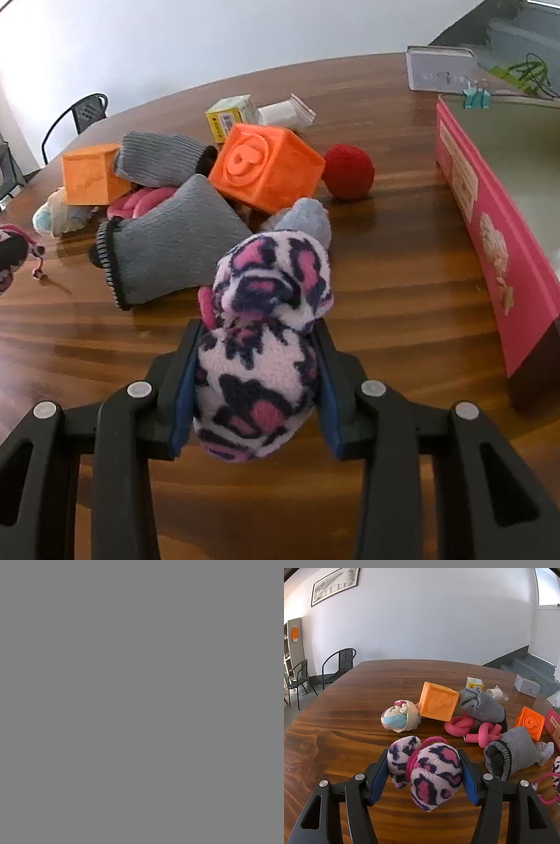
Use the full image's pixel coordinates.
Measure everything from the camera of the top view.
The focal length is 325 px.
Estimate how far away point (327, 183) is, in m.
0.230
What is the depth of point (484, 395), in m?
0.108
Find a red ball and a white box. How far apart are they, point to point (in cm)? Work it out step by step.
Red ball: at (348, 173), depth: about 22.1 cm
White box: at (443, 67), depth: about 34.7 cm
Difference across the image: about 28.0 cm
Depth difference = 34.7 - 22.1 = 12.6 cm
Total distance = sqrt(difference across the image^2 + depth difference^2) = sqrt(28.0^2 + 12.6^2) = 30.7 cm
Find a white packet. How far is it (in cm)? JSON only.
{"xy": [288, 112], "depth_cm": 33.3}
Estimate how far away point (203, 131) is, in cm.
44.6
